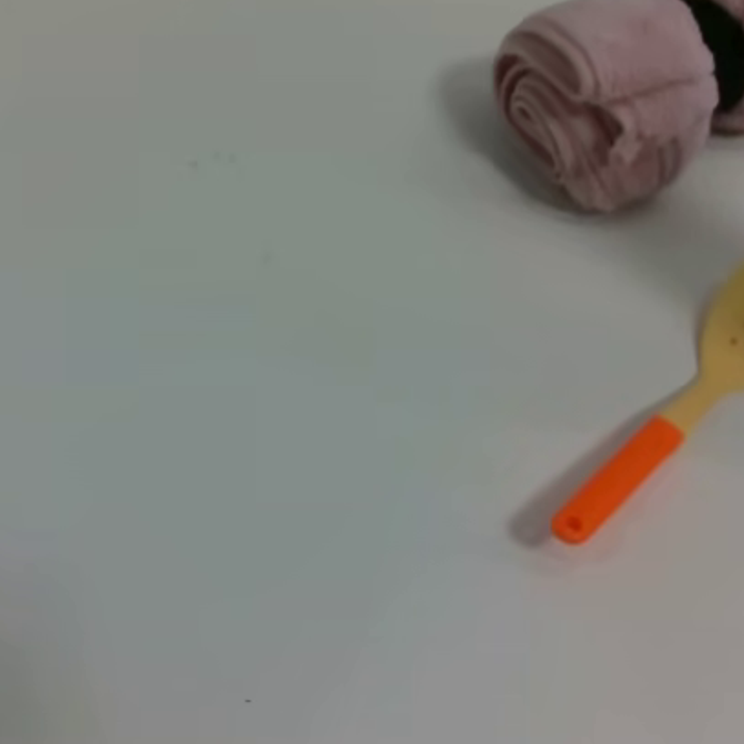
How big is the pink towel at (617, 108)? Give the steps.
Physical size ≈ 8.8 cm
Opposite edges: (570, 2), (654, 191)
Size in pixels = √((654 − 570)² + (191 − 2)²) = 207 px
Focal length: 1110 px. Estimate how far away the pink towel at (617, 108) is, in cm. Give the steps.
Distance = focal length × physical size ÷ size in pixels = 1110 × 8.8 ÷ 207 = 47.2 cm
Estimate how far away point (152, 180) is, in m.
0.510
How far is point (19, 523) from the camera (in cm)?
39.7
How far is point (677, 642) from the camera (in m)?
0.380
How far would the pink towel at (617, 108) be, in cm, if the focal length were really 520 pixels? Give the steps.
Distance = focal length × physical size ÷ size in pixels = 520 × 8.8 ÷ 207 = 22.1 cm
